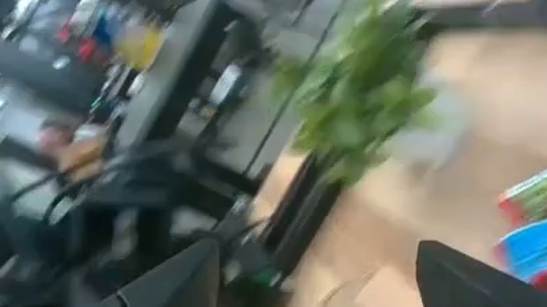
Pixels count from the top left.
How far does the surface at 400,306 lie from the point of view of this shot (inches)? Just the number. 13.8
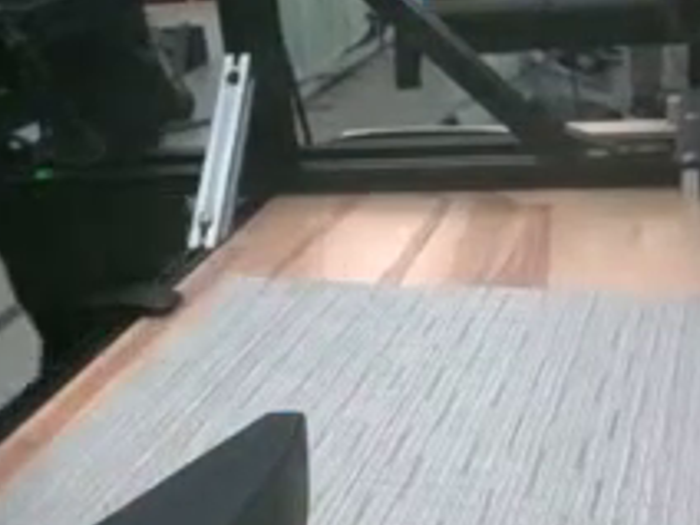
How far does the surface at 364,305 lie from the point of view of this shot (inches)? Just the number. 23.9
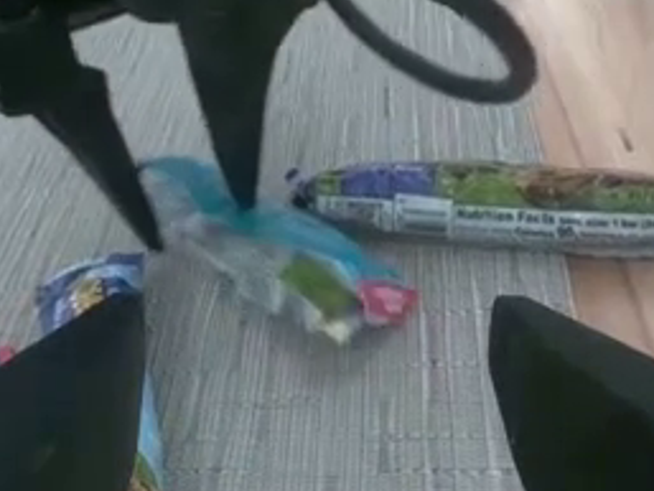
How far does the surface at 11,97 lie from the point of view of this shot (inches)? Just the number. 8.6
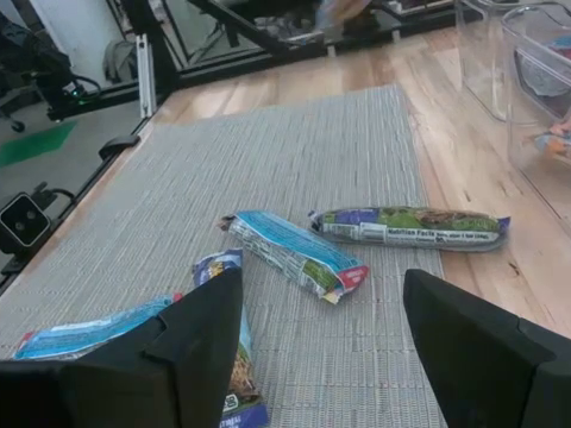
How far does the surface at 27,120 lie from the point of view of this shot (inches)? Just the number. 140.4
